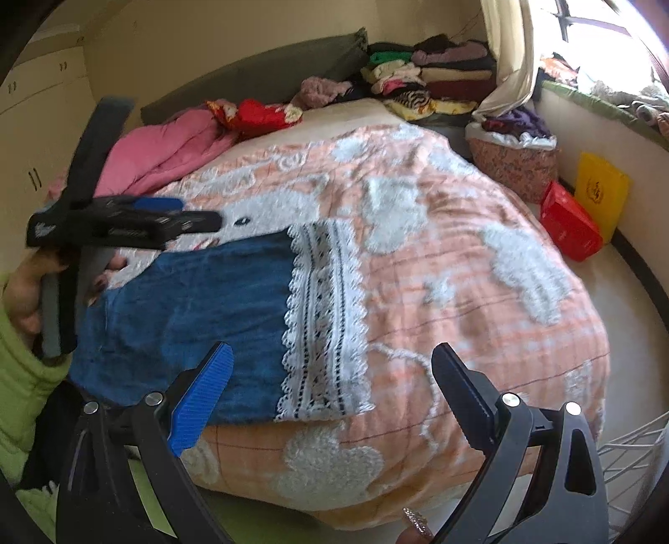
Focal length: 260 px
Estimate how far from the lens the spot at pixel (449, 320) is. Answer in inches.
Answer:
8 in
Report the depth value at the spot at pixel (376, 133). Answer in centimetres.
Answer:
62 cm
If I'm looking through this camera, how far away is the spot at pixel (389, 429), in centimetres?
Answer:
15 cm
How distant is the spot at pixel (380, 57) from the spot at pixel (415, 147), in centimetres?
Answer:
139 cm
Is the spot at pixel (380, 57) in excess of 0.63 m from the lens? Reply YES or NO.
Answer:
YES
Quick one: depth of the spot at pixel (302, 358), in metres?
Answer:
0.19 m
